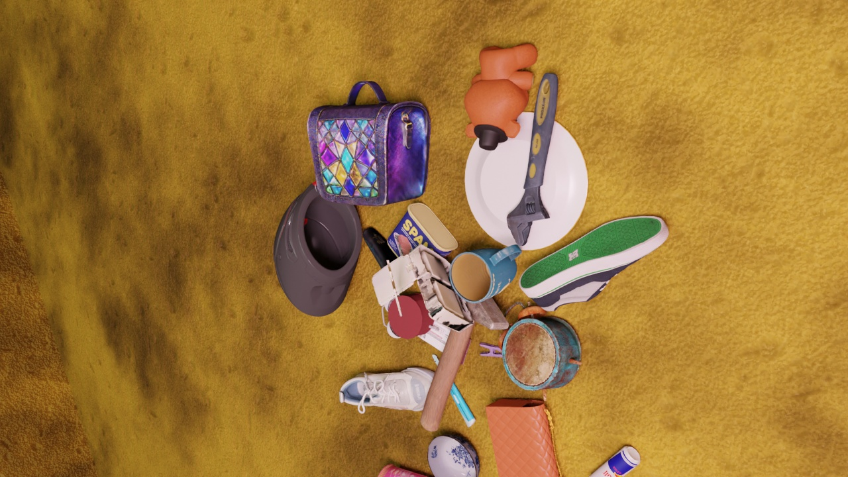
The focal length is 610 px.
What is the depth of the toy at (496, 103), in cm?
96.3
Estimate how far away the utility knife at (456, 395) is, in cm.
116.8
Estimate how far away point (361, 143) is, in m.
1.067
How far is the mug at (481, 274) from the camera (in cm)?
101.2
